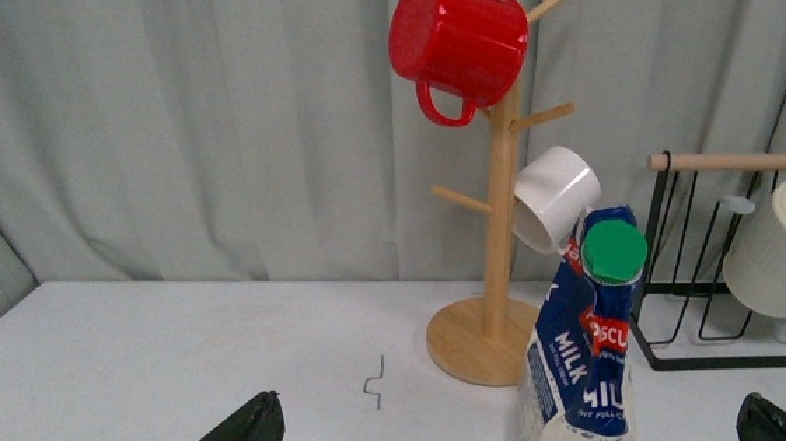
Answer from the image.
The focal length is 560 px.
(1) After mirroring the image left-to-right, which would appear higher, the cup or the green cap @ column 614, row 247?
A) the green cap
B) the cup
Solution: B
(2) When the wrist drifts right in the image from above the cup, is it going toward or away from the green cap @ column 614, row 247?
A) toward
B) away from
Solution: A
(3) If the image were rotated 180 degrees, which side of the green cap @ column 614, row 247 would the cup be on, left or right?
A) right
B) left
Solution: A
(4) Which would need a smaller patch of clear table to be put down, the cup or the green cap @ column 614, row 247?
A) the cup
B) the green cap
Solution: B
(5) Placing ten identical items end to end, which would make the shorter row: ten of the cup or the green cap @ column 614, row 247?
A) the cup
B) the green cap
Solution: B
